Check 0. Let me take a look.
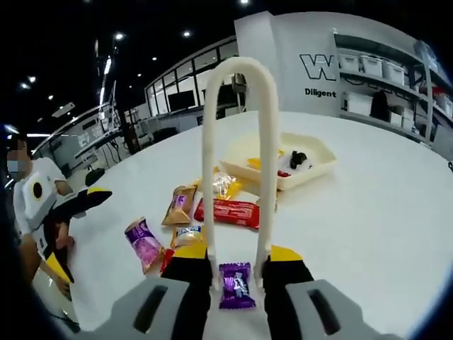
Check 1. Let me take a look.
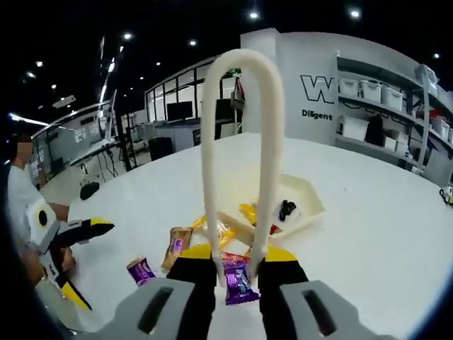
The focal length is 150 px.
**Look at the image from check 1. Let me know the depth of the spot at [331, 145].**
roughly 2071 mm

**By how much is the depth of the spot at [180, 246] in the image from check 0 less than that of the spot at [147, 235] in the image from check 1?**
86 mm

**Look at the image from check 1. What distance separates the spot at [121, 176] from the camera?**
roughly 464 mm

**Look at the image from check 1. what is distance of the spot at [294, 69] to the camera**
roughly 1898 mm

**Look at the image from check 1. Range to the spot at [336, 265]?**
roughly 155 mm

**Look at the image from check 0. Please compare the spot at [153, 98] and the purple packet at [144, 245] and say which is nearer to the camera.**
the purple packet at [144, 245]

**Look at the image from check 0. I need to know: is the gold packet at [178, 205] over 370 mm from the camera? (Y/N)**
N

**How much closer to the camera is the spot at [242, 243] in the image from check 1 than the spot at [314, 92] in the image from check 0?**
1662 mm

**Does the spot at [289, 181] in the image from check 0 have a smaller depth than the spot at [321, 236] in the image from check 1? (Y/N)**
Y

